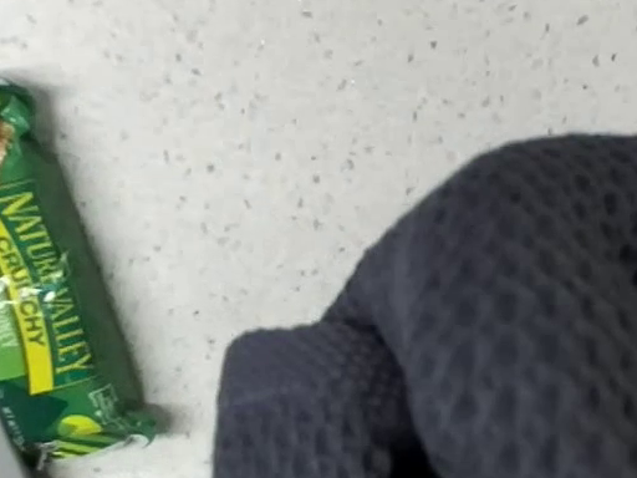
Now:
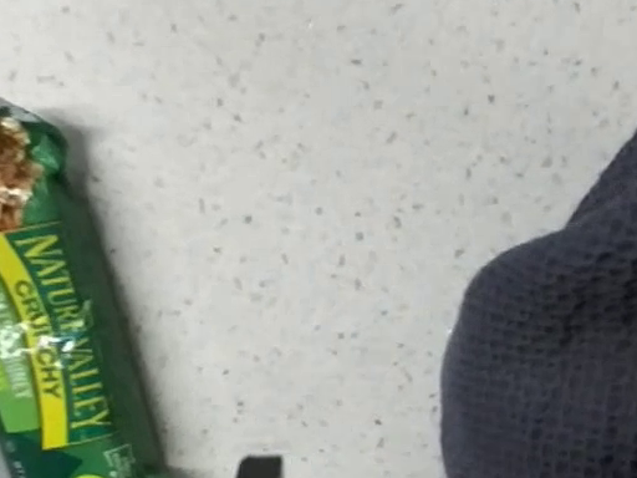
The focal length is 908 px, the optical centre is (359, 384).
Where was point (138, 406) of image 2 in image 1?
[117, 348]
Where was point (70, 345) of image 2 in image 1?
[50, 295]
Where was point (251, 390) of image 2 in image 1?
[222, 328]
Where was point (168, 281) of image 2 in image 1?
[138, 230]
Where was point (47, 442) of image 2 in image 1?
[34, 387]
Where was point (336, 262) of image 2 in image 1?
[295, 204]
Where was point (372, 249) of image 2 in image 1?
[328, 191]
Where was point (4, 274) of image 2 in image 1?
out of view
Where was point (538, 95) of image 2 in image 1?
[474, 40]
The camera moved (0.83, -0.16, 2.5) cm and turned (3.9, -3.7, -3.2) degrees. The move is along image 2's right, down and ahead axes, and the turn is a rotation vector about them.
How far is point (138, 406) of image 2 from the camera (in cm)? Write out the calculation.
Same point in image 1: (117, 348)
Lens distortion: small
With the camera's turn undone = (117, 348) rotated by (-3.9, 3.7, 3.2) degrees = (180, 398)
Parallax in x = 180 − 138 = 42 px
Pixels from centre = 180 − 359 = -179 px
Depth = (focal length × move right − pixels from centre × move ahead) ÷ parallax = (908 × 0.83 − (-179) × 2.5) ÷ 42 = (753.64 − (-447.5)) ÷ 42 = 1201.14 ÷ 42 = 28.6 cm
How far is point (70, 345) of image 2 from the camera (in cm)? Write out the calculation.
Same point in image 1: (50, 295)
Lens distortion: small
With the camera's turn undone = (50, 295) rotated by (-3.9, 3.7, 3.2) degrees = (119, 343)
Parallax in x = 119 − 70 = 49 px
Pixels from centre = 119 − 359 = -240 px
Depth = (focal length × move right − pixels from centre × move ahead) ÷ parallax = (908 × 0.83 − (-240) × 2.5) ÷ 49 = (753.64 − (-600)) ÷ 49 = 1353.64 ÷ 49 = 27.6 cm
